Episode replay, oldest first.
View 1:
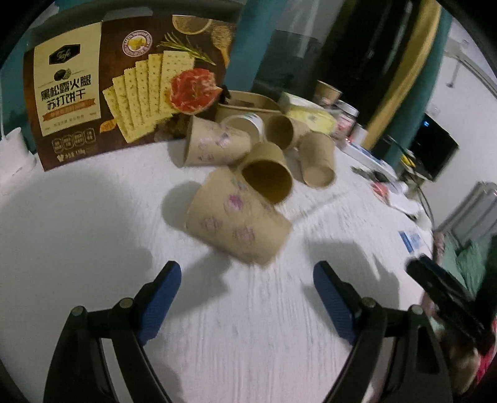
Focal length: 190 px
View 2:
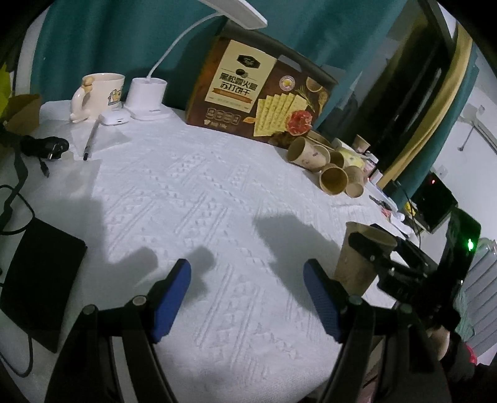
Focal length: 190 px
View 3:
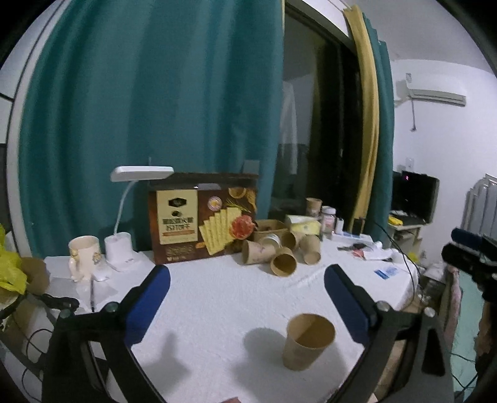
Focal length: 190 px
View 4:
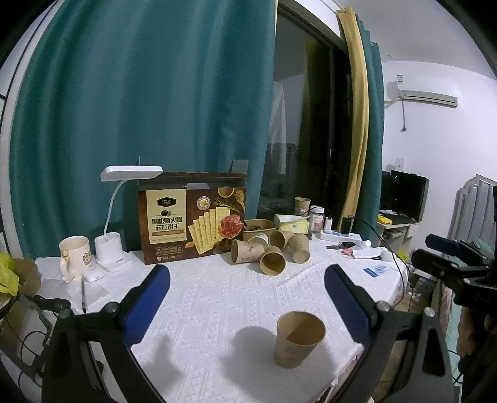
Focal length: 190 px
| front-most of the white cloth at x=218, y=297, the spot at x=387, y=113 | white cloth at x=218, y=297 |
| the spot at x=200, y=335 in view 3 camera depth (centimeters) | 28.4 |
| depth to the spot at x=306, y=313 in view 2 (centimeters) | 18.4 |
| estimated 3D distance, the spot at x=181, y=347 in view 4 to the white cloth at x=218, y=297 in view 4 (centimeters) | 15.8 |
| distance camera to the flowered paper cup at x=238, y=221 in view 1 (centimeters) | 15.3 |
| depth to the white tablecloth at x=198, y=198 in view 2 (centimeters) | 23.7 |
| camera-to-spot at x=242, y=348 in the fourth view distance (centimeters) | 26.6 |
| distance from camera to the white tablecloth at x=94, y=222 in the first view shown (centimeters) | 16.5 |
